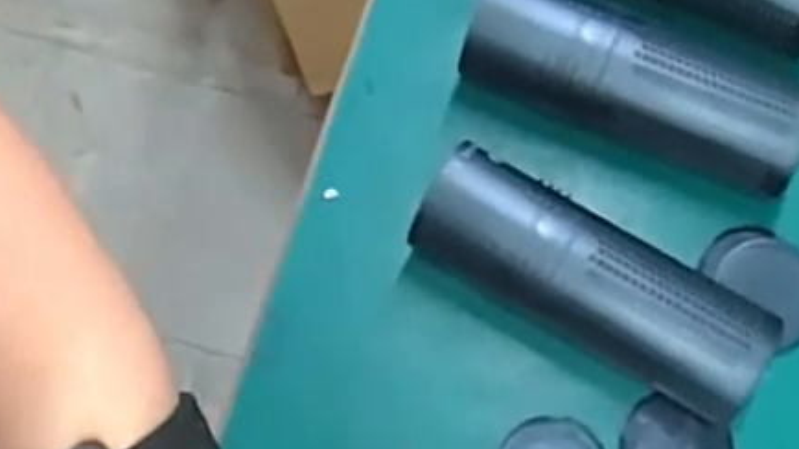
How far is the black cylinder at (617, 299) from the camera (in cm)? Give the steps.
Edges: (426, 189), (761, 379)
Real size: about 17.3 cm
Size in the image = sqrt((761 - 426)^2 + (379 - 189)^2) = 385 px
Focal length: about 1160 px
Depth = focal length * real size / size in the image = 1160 * 17.3 / 385 = 52.1 cm
